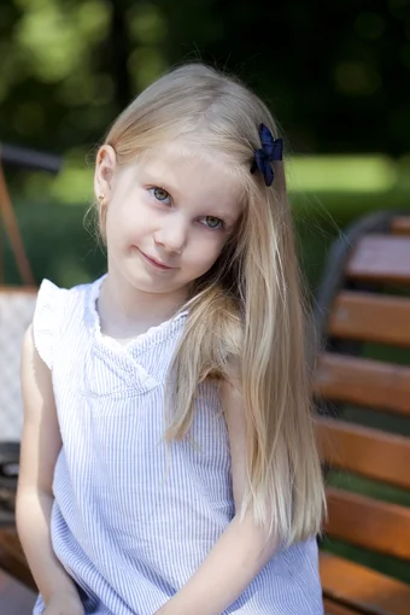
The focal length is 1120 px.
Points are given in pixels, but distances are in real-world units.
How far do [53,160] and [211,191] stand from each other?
1545 mm

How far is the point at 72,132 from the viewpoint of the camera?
1991 cm

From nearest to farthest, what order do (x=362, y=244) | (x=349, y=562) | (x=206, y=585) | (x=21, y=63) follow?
(x=206, y=585)
(x=349, y=562)
(x=362, y=244)
(x=21, y=63)

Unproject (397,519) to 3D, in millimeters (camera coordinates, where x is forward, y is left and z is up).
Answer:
(2531, -433, -476)

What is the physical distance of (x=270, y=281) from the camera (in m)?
1.70

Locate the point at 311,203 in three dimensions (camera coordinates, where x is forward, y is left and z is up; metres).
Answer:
(1.98, -0.19, 0.18)

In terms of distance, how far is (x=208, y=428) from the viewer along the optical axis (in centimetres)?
171

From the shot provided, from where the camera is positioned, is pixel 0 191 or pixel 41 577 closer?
pixel 41 577

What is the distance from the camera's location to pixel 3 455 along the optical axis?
103 inches

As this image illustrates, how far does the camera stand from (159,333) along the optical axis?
5.79ft

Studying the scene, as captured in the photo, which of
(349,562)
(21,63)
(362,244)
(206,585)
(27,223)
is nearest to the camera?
(206,585)

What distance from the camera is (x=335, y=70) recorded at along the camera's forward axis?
10.8m

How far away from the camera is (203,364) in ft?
5.47

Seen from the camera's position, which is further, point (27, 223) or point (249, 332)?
point (27, 223)

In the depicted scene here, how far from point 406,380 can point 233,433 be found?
3.61 feet

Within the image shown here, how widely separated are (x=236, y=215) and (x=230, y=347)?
202 mm

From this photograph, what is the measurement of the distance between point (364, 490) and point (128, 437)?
3.01 metres

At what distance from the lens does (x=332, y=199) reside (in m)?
15.8

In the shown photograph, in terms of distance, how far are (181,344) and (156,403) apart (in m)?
0.10

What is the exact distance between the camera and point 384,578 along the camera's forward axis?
8.01ft

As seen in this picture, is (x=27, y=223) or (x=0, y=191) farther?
(x=27, y=223)

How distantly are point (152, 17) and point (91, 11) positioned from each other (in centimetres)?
108

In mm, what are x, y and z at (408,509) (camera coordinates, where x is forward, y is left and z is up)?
(2517, -455, -452)
